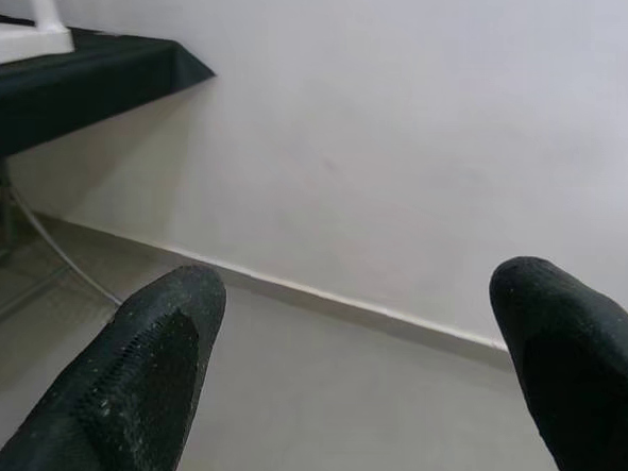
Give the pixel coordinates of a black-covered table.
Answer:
(86, 79)

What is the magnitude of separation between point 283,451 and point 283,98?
2.273ft

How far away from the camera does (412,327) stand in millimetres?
1046

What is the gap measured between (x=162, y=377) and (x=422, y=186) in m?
0.827

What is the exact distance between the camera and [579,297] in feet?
0.245

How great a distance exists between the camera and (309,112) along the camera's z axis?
0.858 metres

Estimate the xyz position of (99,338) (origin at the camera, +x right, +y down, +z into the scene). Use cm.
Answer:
(-3.4, 1.6, 6.8)

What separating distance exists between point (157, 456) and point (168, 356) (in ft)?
0.051

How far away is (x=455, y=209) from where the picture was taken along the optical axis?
0.853 meters

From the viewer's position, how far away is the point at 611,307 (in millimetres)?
71

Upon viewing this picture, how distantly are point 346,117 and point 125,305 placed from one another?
806 millimetres

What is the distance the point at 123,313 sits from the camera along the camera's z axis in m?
0.073

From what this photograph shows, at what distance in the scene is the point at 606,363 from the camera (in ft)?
0.206

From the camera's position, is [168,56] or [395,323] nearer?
[168,56]

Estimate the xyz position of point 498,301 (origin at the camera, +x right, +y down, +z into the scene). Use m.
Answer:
(0.042, 0.015, 0.097)

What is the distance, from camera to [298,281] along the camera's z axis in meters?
1.129

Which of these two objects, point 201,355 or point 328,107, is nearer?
point 201,355

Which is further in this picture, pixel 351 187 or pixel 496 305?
pixel 351 187
